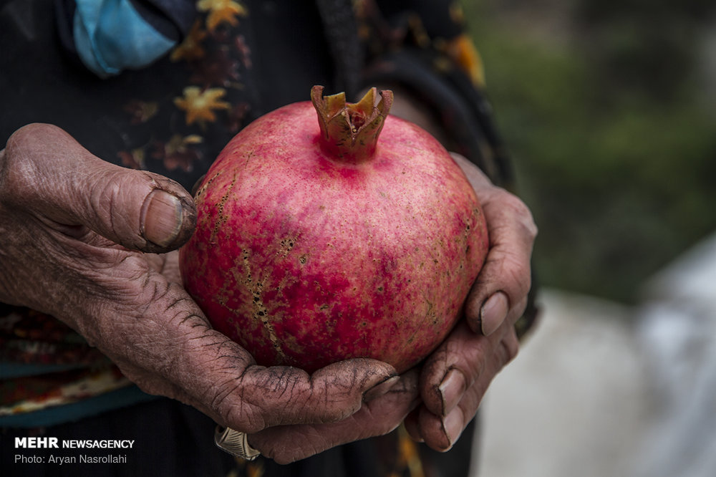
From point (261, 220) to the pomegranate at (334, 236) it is 2.7 centimetres.
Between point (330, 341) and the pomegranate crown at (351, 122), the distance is 8.1 centimetres.
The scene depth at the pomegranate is 37.3 centimetres.
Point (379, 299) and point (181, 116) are 11.8 centimetres apart.
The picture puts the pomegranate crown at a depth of 38.6 centimetres.
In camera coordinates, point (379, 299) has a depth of 37.9 centimetres.
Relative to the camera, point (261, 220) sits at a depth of 37.7 centimetres.
